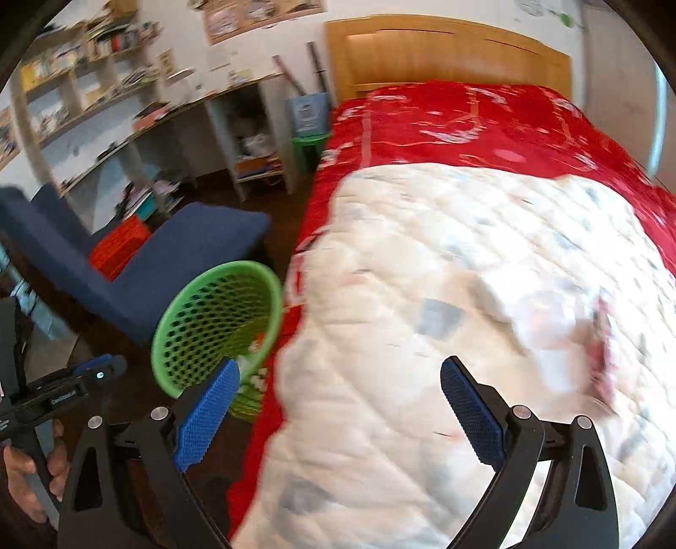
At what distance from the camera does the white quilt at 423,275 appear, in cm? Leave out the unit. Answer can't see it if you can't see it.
25.7
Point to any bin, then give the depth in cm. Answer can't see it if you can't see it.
211,321, 51.4 centimetres
